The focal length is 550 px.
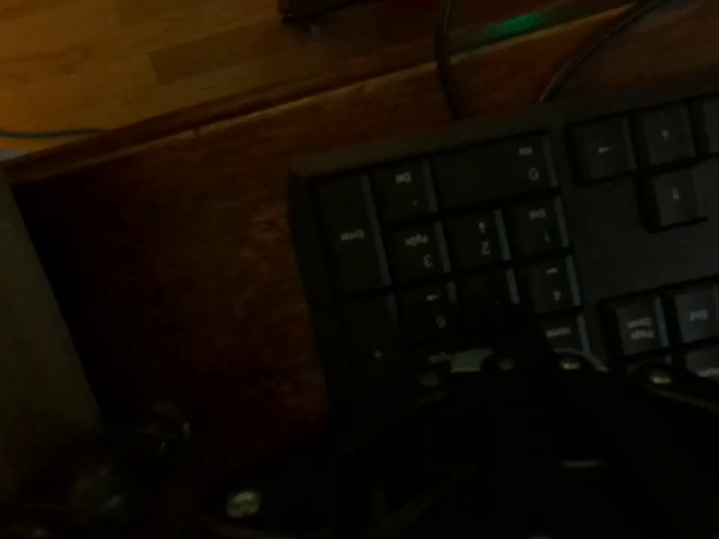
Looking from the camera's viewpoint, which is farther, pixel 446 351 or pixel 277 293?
pixel 277 293

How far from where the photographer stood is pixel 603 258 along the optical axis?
16.1 centimetres

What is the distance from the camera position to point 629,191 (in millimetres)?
158

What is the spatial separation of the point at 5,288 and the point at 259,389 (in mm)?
91

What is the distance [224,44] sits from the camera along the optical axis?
108.0 cm

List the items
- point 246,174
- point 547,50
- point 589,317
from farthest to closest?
point 246,174 → point 547,50 → point 589,317

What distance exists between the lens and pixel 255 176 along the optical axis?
20.4cm

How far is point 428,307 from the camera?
0.169 m

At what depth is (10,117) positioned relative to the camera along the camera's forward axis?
1159 mm

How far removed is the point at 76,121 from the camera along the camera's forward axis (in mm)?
1147

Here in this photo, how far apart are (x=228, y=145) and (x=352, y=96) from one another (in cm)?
4.8

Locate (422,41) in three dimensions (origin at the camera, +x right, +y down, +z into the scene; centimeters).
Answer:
(2.2, -8.0, 19.3)

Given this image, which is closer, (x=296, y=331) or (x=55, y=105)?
(x=296, y=331)

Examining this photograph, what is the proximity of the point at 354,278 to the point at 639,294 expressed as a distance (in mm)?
88

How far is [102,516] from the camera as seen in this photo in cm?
15.6

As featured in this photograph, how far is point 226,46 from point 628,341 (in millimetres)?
1076

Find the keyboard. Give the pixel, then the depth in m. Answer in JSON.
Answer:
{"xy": [666, 248], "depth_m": 0.159}

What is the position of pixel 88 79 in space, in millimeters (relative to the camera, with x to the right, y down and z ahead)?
(-525, -370, 1126)
